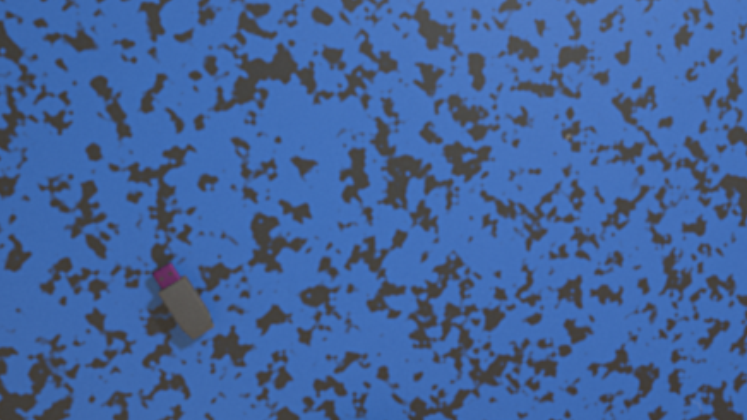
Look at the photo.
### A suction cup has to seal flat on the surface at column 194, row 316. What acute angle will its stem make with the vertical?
2°

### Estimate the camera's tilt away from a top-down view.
15°

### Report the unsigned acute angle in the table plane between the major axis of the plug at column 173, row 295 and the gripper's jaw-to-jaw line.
61°

